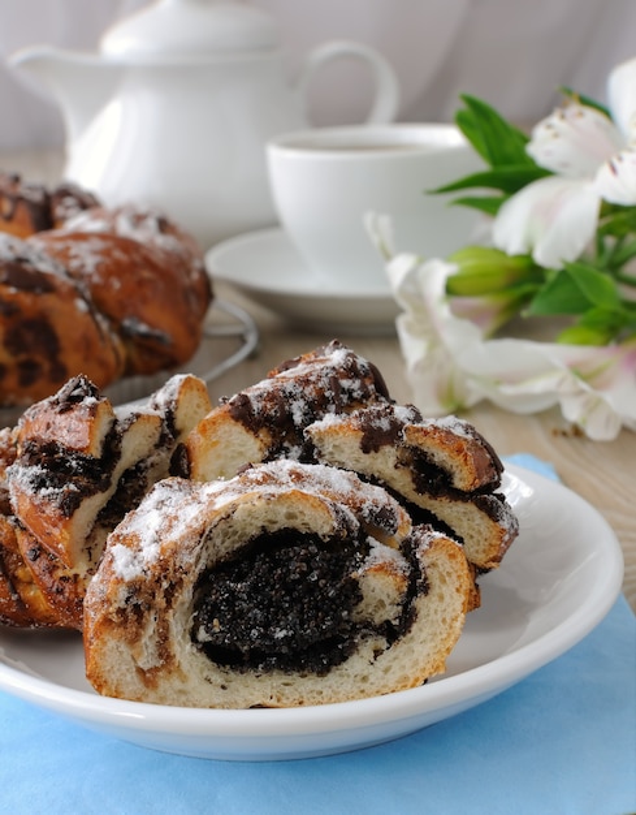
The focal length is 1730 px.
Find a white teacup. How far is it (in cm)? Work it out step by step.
Location: (363, 186)
Opposite edges: (275, 205), (483, 165)
Span in pixels = sqrt((483 - 275)^2 + (205 - 165)^2) = 212 px
Actual span ≈ 9.3 cm
Depth = focal length * actual span / span in pixels = 1730 * 9.3 / 212 = 75.9 cm
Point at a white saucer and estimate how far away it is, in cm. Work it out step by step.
Location: (298, 287)
Opposite edges: (211, 249), (394, 330)
Span in pixels = sqrt((394 - 211)^2 + (330 - 249)^2) = 200 px
Actual span ≈ 8.8 cm
Depth = focal length * actual span / span in pixels = 1730 * 8.8 / 200 = 76.1 cm
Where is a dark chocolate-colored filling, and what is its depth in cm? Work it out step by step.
Location: (281, 606)
Opposite edges: (193, 632), (357, 583)
Span in pixels = sqrt((357 - 193)^2 + (632 - 583)^2) = 171 px
Actual span ≈ 4.3 cm
Depth = focal length * actual span / span in pixels = 1730 * 4.3 / 171 = 43.5 cm
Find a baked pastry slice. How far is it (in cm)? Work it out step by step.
Location: (269, 596)
Opposite edges: (85, 602), (470, 586)
Span in pixels = sqrt((470 - 85)^2 + (602 - 586)^2) = 385 px
Actual span ≈ 9.7 cm
Depth = focal length * actual span / span in pixels = 1730 * 9.7 / 385 = 43.6 cm
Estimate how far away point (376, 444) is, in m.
0.462
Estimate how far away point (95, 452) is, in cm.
46.0
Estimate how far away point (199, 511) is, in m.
0.433
